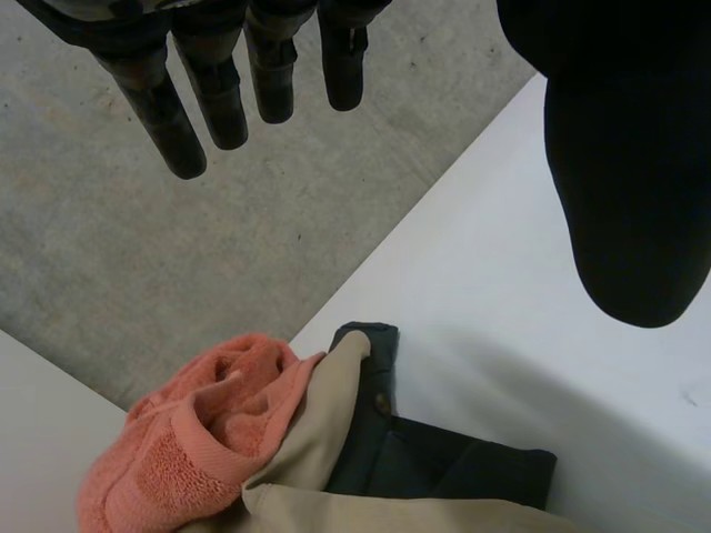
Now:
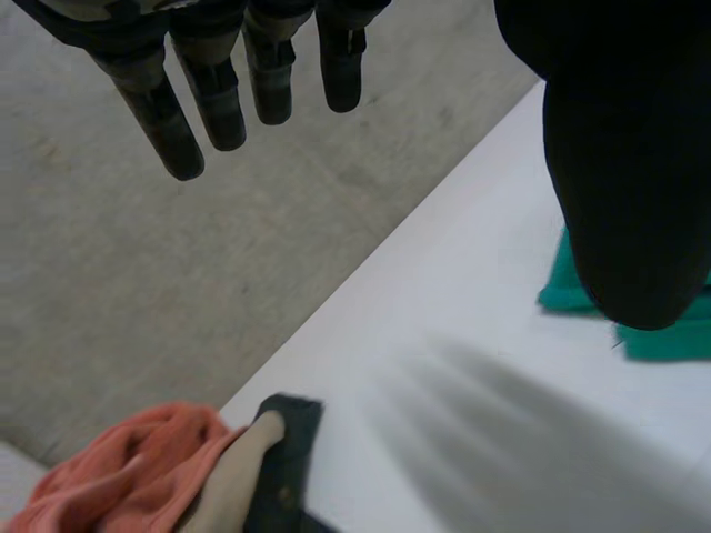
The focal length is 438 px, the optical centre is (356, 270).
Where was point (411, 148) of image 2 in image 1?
[460, 88]
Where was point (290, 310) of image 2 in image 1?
[343, 256]
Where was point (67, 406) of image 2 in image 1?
[138, 352]
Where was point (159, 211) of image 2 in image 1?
[215, 160]
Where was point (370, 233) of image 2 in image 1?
[420, 178]
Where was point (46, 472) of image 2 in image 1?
[124, 412]
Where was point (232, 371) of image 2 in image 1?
[290, 317]
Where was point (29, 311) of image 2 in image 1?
[99, 261]
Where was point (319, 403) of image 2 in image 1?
[395, 327]
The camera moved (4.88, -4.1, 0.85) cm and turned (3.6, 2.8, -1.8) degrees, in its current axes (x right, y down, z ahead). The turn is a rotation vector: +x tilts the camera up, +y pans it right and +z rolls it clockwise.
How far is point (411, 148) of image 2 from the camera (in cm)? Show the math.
Same point in image 1: (460, 88)
Lens distortion: small
Without the rotation = (460, 88) rotated by (-3.6, -2.8, 1.8) degrees = (441, 124)
Shift in x = 441 - 411 = 30 px
Pixels from centre = 441 - 356 = 85 px
Depth = (focal length * move right - pixels from centre * move ahead) / shift = (438 * 4.88 - 85 * 0.85) / 30 = (2137.44 - 72.25) / 30 = 2065.19 / 30 = 68.8 cm
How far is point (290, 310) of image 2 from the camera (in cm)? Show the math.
Same point in image 1: (343, 256)
Lens distortion: small
Without the rotation = (343, 256) rotated by (-3.6, -2.8, 1.8) degrees = (322, 283)
Shift in x = 322 - 290 = 32 px
Pixels from centre = 322 - 356 = -34 px
Depth = (focal length * move right - pixels from centre * move ahead) / shift = (438 * 4.88 - (-34) * 0.85) / 32 = (2137.44 - (-28.9)) / 32 = 2166.34 / 32 = 67.7 cm
